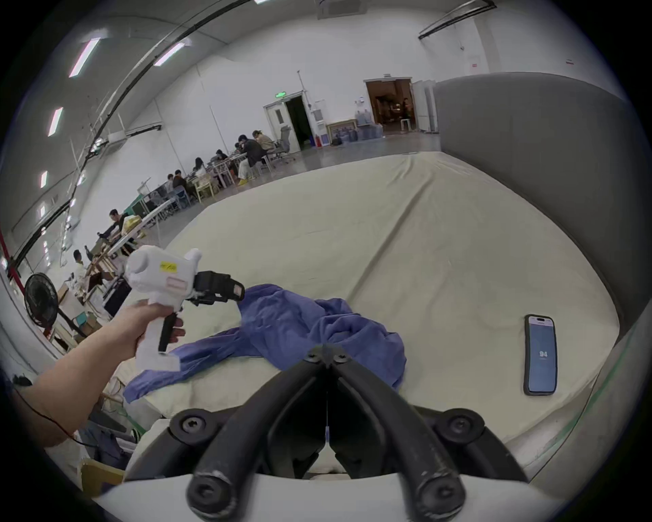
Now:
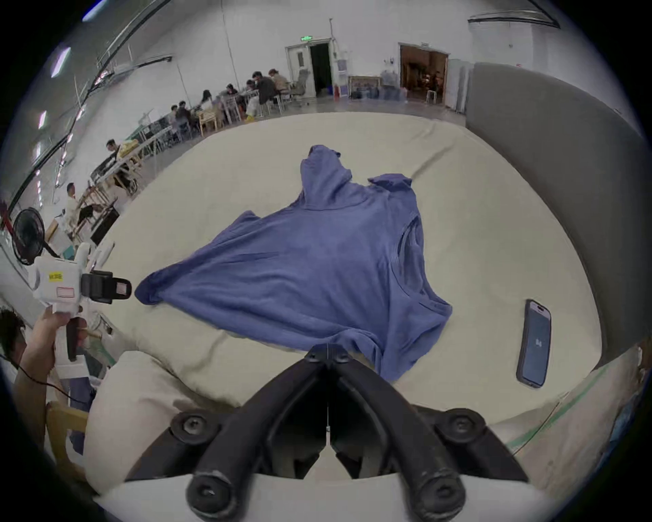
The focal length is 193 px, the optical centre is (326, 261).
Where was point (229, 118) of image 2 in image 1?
[223, 183]
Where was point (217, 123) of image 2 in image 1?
[213, 189]
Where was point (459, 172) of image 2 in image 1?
[443, 202]
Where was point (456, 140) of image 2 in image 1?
[435, 170]
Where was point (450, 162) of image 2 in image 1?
[433, 195]
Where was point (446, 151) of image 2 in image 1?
[427, 184]
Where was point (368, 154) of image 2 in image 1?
[356, 208]
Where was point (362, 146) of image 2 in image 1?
[349, 201]
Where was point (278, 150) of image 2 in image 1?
[274, 217]
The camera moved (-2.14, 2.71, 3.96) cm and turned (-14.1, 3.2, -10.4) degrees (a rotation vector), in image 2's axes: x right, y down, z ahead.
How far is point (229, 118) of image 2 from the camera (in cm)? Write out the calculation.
Match in image 1: (223, 183)
Lens distortion: too large to triangulate
Estimated depth ≈ 390.5 cm
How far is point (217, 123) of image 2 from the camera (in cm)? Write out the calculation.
Match in image 1: (213, 189)
Lens distortion: too large to triangulate
Estimated depth ≈ 379.6 cm
